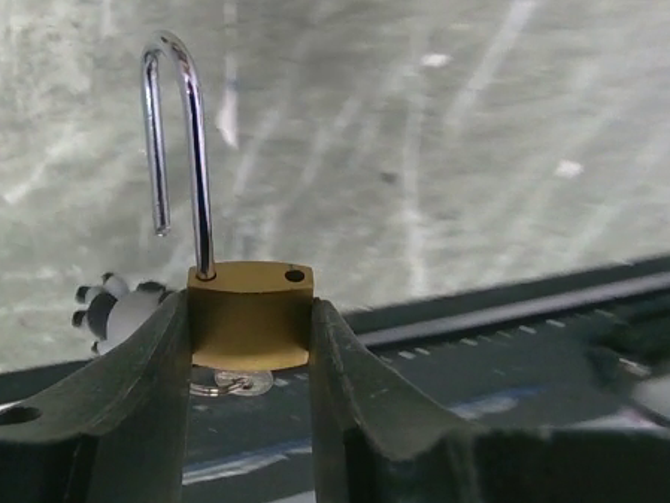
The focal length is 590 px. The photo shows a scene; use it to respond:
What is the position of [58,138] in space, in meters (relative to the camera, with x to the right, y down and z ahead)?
(-0.100, -0.041, 0.203)

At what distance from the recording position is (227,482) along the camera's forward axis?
36.2 cm

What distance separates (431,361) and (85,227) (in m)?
0.221

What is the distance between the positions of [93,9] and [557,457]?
0.644 ft

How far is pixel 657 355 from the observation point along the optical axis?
0.433 meters

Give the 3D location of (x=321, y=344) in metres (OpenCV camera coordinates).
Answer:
(-0.003, 0.019, 0.122)

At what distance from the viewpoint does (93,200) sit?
223 mm

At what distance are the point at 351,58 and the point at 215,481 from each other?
26.6 cm

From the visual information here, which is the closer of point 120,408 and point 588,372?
point 120,408

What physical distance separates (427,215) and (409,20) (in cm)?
9.8

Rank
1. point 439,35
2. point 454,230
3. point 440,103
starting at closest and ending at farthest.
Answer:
point 439,35
point 440,103
point 454,230

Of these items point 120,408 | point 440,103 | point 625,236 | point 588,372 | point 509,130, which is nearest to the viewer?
point 120,408

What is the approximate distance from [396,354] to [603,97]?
17.3 cm

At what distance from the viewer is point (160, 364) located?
10.1cm

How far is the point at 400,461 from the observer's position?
2.02 inches

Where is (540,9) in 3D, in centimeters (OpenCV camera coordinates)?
(8.4, -9.9, 24.3)

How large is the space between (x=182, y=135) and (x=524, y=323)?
0.251 meters

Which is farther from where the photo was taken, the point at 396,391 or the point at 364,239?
the point at 364,239

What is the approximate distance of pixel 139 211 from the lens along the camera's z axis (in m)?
0.233

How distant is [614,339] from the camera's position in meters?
0.412

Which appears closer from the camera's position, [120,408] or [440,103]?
[120,408]

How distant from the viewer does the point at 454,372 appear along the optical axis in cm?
37.6

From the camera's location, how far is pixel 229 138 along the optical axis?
0.228 metres
